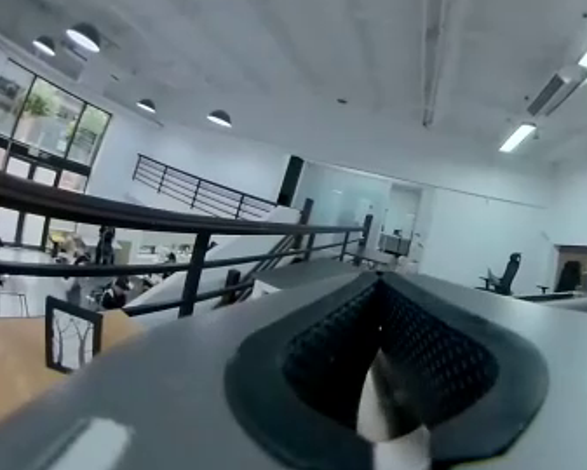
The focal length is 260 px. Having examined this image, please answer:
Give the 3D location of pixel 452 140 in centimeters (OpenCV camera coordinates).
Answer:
(326.4, -186.4, 454.1)

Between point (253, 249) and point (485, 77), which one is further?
point (253, 249)

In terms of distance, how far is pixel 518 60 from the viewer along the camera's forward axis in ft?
6.128

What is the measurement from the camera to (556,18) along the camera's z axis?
105.1 centimetres

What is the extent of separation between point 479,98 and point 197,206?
708.7 centimetres

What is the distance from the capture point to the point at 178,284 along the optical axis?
11.299 ft

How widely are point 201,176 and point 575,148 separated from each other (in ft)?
28.646

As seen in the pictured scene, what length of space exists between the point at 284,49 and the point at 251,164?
3121mm

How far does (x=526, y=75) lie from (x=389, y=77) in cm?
233.9

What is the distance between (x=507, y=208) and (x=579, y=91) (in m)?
3.422

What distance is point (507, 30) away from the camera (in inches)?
61.35

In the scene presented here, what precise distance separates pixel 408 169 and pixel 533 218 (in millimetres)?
2894

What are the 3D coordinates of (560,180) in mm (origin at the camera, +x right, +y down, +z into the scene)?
(5139, -689, 3418)

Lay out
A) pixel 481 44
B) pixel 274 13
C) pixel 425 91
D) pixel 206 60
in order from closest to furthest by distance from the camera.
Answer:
pixel 481 44
pixel 274 13
pixel 425 91
pixel 206 60

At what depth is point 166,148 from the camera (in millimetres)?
7635

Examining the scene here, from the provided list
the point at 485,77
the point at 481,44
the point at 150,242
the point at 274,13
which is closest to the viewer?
the point at 481,44

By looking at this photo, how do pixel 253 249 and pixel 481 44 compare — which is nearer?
pixel 481 44

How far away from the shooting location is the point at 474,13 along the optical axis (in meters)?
1.572

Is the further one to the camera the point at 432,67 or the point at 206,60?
the point at 206,60

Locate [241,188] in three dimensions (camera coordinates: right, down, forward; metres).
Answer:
(-1.332, -1.112, 6.802)

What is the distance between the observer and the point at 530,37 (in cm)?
146.2

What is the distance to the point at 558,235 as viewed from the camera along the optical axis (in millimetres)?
3475

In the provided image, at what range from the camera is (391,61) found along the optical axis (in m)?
3.269
